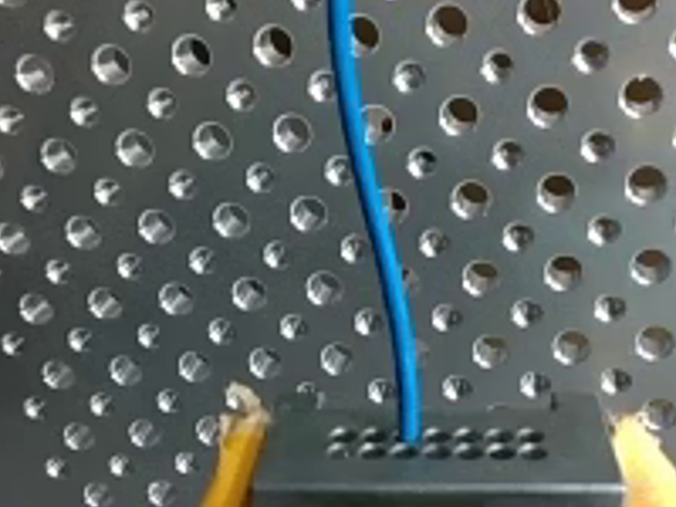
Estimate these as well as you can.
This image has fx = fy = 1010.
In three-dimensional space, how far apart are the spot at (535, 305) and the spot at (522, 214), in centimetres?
approximately 2.5 centimetres
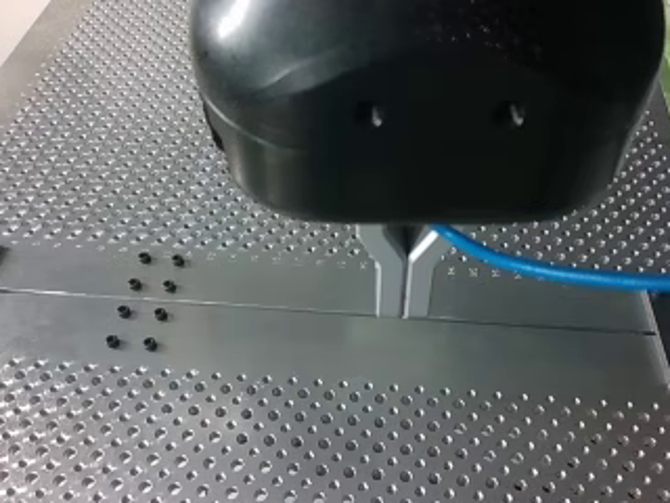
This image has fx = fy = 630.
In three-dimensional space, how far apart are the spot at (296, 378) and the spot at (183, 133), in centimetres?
approximately 33.4 centimetres
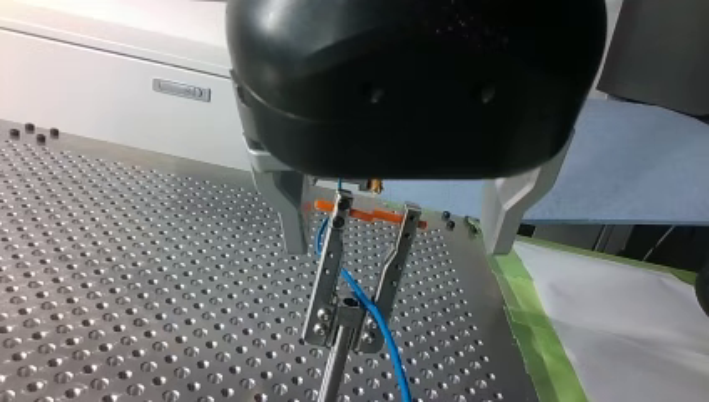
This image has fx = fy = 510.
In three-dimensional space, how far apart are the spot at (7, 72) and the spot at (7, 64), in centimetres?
approximately 1.7 centimetres
